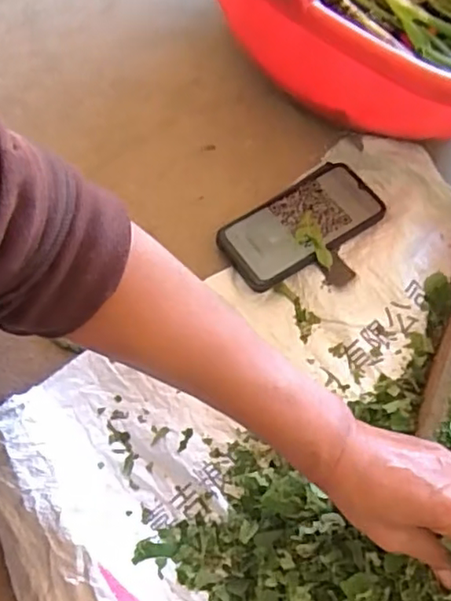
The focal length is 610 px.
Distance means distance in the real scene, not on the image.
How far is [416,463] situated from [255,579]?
0.583 feet

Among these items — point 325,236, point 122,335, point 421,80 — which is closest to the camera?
point 122,335

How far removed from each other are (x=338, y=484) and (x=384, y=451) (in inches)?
1.50

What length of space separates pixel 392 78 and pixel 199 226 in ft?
0.750

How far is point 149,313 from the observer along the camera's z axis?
12.69 inches

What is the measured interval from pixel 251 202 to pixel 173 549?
33.9 cm

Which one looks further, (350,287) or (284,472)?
(350,287)

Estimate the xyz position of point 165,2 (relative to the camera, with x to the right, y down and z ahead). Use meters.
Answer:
(-0.073, -0.357, 0.729)

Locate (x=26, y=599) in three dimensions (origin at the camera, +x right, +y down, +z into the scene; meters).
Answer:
(-0.155, 0.233, 0.461)

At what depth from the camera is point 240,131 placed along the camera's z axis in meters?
0.659

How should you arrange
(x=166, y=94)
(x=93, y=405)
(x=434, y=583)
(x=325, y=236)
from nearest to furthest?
(x=434, y=583)
(x=93, y=405)
(x=325, y=236)
(x=166, y=94)

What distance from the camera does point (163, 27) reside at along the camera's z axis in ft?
2.340

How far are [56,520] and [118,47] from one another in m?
0.521

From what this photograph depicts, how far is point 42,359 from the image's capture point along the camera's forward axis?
1.849 feet

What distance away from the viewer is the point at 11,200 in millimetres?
254

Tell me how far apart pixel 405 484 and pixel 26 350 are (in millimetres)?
362

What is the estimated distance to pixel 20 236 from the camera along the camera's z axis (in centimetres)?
26.0

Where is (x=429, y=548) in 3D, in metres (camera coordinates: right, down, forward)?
(0.133, 0.162, 0.399)

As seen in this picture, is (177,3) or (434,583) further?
(177,3)

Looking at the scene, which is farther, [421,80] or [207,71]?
[207,71]

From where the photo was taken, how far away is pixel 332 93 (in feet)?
1.925

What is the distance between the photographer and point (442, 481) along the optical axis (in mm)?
378

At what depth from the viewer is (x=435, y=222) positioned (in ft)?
2.004
